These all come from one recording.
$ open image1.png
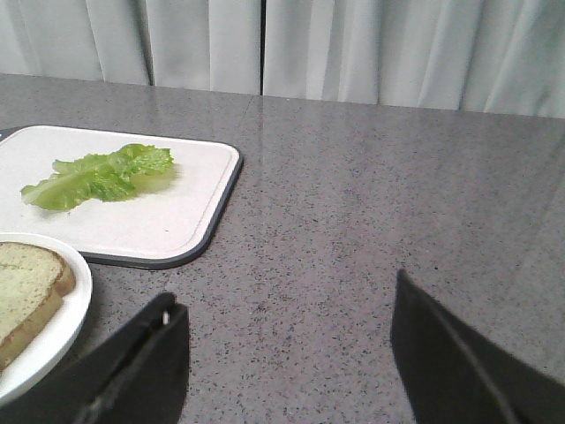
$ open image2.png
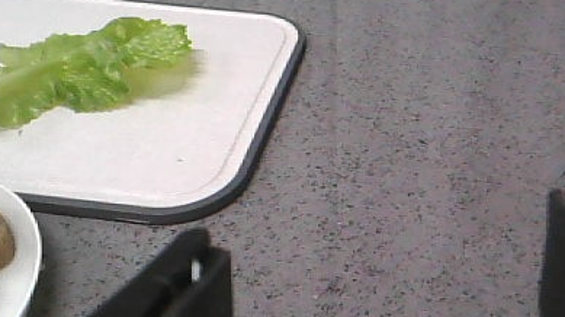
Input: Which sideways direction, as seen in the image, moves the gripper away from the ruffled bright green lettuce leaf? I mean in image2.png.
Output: right
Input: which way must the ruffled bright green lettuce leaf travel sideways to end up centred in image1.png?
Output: right
